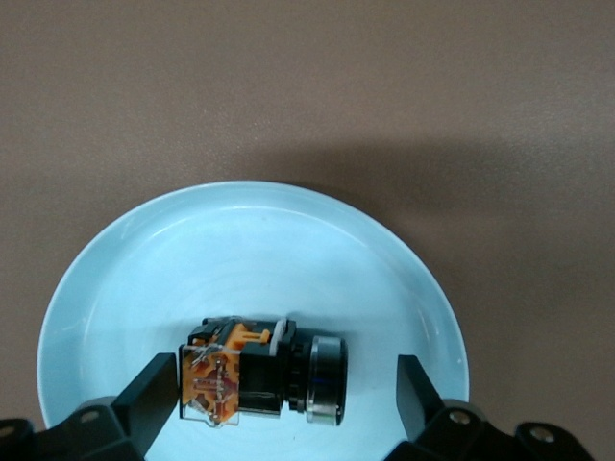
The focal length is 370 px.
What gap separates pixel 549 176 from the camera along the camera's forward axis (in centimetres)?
16.0

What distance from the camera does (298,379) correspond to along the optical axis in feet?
0.48

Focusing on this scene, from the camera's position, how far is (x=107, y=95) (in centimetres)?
15.8

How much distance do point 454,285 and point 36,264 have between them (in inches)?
7.62

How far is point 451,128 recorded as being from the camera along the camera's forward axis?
0.516 feet

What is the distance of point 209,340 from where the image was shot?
15.0 cm

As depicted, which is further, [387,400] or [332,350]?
[387,400]

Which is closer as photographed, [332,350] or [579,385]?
[332,350]

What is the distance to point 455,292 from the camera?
0.17m

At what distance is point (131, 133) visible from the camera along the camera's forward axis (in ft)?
0.53

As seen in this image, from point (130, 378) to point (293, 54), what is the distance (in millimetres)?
164

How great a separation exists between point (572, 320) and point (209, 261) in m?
0.17

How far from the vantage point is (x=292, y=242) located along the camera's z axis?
6.27 inches

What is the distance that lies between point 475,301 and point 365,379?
6.2 centimetres

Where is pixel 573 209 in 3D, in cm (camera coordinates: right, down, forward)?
(11.6, -1.1, 16.2)

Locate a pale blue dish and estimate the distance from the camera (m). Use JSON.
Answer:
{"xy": [115, 279], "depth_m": 0.161}

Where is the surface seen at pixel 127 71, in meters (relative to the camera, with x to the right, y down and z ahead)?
(-0.077, -0.069, 0.156)

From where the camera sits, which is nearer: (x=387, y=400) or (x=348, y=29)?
(x=348, y=29)

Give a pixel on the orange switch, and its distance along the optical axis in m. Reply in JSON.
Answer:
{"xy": [262, 374], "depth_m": 0.143}
